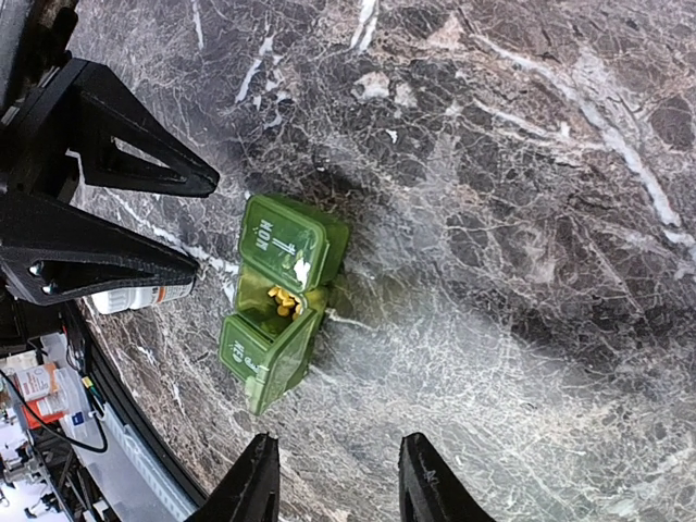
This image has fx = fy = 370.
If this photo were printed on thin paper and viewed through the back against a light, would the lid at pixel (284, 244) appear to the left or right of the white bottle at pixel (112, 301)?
Left.
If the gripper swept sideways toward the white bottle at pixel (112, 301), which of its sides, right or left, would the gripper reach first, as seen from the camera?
Right.
